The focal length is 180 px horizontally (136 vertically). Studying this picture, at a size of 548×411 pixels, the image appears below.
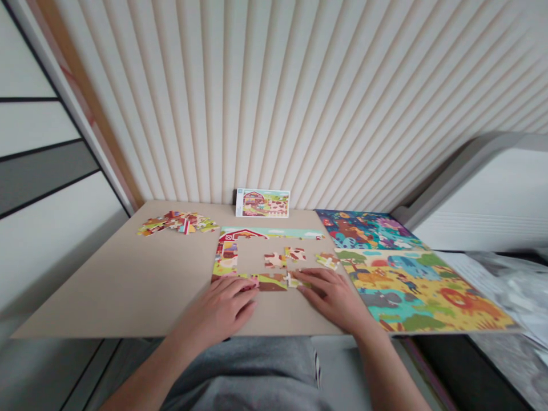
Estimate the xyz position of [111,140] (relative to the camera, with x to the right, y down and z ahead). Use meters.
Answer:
(-0.412, -0.220, 0.410)

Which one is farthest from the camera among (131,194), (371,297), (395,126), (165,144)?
(131,194)

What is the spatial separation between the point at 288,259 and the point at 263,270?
7.6 cm

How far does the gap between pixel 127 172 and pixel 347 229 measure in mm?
711

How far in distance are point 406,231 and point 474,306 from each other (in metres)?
0.28

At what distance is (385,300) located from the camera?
393mm

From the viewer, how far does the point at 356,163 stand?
547 millimetres

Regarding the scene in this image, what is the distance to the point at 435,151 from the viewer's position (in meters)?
0.54

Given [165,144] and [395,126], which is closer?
[165,144]

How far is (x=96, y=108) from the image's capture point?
13.88 inches

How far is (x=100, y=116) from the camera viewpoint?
365 mm

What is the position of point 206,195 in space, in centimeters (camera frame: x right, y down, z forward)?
(-23.0, -4.6, 57.5)

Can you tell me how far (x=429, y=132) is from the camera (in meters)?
0.50

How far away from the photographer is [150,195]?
545 millimetres

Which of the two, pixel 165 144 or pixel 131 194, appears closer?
pixel 165 144

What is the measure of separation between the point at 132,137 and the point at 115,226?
0.30m

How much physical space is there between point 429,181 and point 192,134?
72.7cm

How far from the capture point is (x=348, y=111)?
1.456 feet

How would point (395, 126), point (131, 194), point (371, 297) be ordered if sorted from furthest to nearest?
point (131, 194) > point (395, 126) > point (371, 297)

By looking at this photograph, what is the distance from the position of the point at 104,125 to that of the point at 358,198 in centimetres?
77.9

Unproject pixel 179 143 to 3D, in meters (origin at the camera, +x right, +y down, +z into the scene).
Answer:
(-0.246, -0.214, 0.440)

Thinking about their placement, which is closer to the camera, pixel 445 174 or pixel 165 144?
pixel 165 144

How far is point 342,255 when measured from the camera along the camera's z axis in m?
0.49
